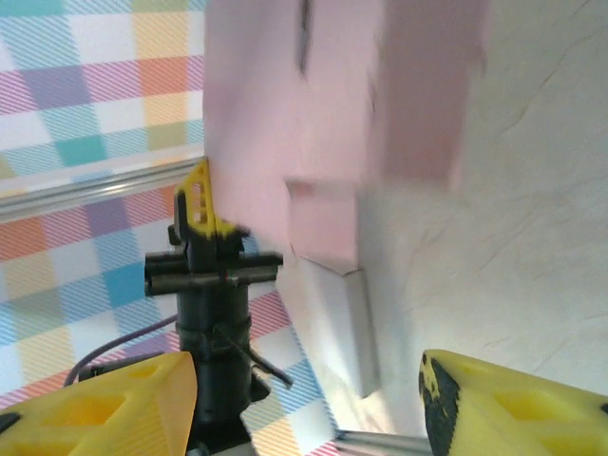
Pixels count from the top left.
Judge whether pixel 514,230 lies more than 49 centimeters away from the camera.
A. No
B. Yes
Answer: A
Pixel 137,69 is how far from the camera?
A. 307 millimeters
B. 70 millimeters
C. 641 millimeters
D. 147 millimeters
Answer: C
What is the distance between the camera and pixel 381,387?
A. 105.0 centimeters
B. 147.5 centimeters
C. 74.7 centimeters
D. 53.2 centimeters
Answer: D
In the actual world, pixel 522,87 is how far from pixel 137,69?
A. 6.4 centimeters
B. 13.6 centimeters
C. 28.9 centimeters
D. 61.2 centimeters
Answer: D
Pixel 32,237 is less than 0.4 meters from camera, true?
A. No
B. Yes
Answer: A
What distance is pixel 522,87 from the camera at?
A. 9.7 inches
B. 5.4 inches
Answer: A
